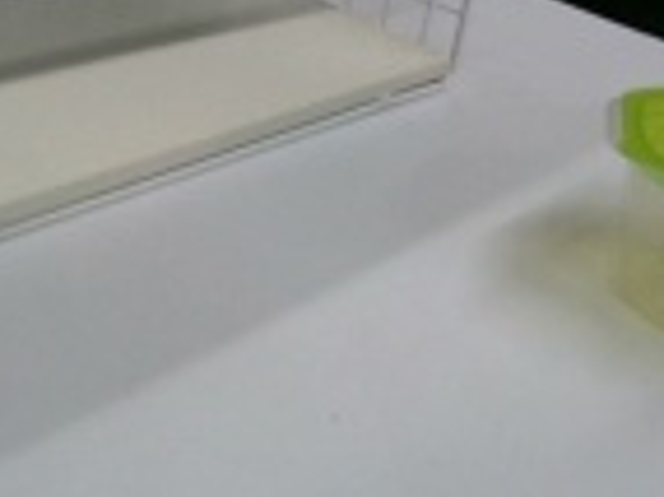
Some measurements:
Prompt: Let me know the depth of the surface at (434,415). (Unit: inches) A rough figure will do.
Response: 12

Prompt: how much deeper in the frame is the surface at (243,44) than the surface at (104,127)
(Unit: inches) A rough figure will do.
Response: 4

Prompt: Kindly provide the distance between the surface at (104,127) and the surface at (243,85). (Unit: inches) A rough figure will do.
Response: 3

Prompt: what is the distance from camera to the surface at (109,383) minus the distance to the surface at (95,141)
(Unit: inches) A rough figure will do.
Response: -3

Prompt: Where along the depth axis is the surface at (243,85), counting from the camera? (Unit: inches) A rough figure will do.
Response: 17

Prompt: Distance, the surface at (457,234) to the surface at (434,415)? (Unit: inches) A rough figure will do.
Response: 4

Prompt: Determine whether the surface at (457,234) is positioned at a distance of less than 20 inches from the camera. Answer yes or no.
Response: yes

